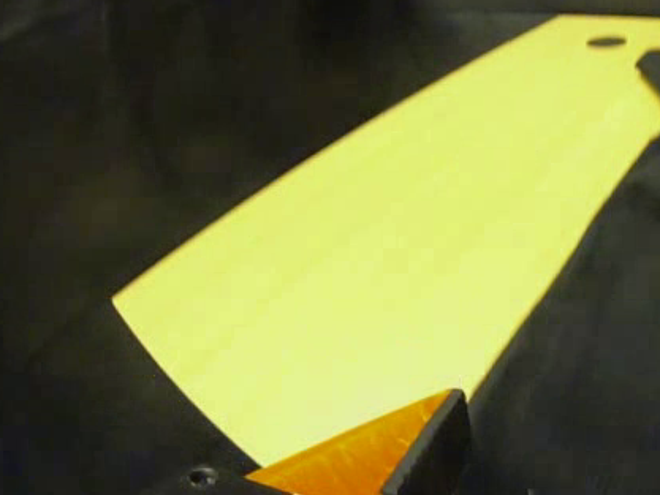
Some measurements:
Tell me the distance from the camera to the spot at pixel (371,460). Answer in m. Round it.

0.11 meters

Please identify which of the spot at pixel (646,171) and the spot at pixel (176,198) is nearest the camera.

The spot at pixel (646,171)

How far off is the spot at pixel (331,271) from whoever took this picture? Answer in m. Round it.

0.31 meters

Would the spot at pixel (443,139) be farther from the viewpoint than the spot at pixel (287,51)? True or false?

False

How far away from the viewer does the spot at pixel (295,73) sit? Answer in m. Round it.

0.80 meters

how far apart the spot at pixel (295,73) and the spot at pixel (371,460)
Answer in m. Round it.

0.78 meters

